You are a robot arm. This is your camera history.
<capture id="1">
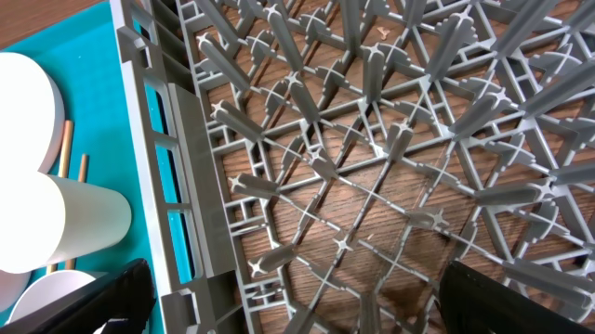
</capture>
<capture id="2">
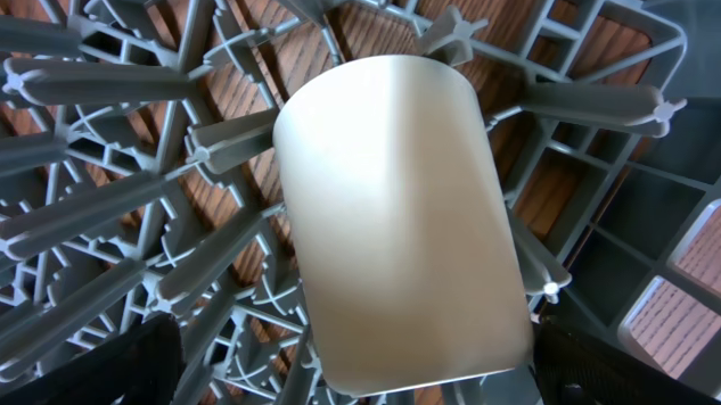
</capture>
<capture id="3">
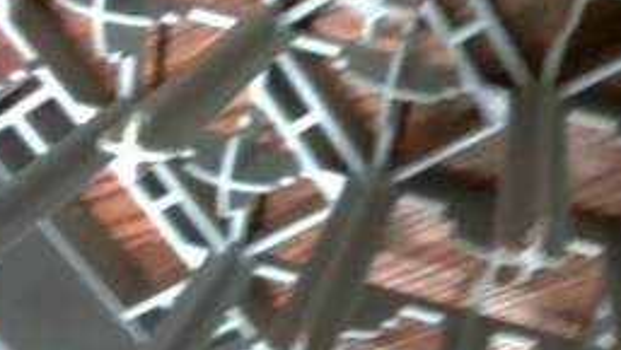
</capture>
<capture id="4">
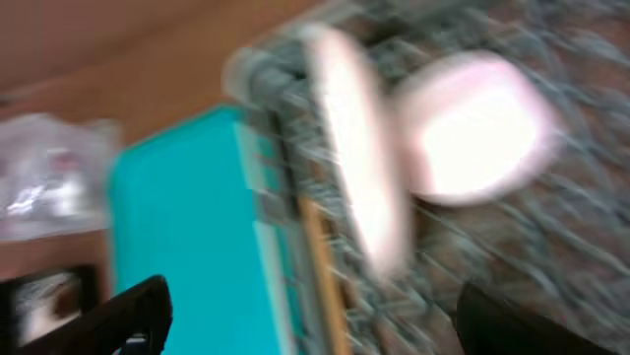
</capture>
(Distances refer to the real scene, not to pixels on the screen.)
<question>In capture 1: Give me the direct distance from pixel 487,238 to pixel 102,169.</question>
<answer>Around 37.0 cm, point to point.</answer>
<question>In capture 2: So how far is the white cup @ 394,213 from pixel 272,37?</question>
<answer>roughly 12.1 cm</answer>
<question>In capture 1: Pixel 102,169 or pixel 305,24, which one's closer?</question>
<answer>Should be pixel 305,24.</answer>
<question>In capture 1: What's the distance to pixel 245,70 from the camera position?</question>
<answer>About 29.8 cm from the camera.</answer>
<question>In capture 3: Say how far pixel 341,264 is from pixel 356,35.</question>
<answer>approx 6.6 cm</answer>
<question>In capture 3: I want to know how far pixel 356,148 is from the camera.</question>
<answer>About 21.7 cm.</answer>
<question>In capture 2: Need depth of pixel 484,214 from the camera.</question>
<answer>Close to 9.8 cm.</answer>
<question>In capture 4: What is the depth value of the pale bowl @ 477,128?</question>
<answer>About 19.5 cm.</answer>
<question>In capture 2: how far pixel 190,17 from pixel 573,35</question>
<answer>It comes to 16.7 cm.</answer>
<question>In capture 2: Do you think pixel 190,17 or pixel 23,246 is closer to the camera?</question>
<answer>Pixel 23,246 is closer.</answer>
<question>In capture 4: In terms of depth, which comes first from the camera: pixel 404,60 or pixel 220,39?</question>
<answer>Going with pixel 404,60.</answer>
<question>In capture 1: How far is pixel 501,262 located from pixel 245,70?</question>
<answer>I'd say 26.9 cm.</answer>
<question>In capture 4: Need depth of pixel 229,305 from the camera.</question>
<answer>Close to 40.5 cm.</answer>
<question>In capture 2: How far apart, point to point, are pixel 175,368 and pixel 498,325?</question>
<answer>About 8.1 cm, straight-line.</answer>
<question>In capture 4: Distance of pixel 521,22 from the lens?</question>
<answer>The camera is 28.6 cm from pixel 521,22.</answer>
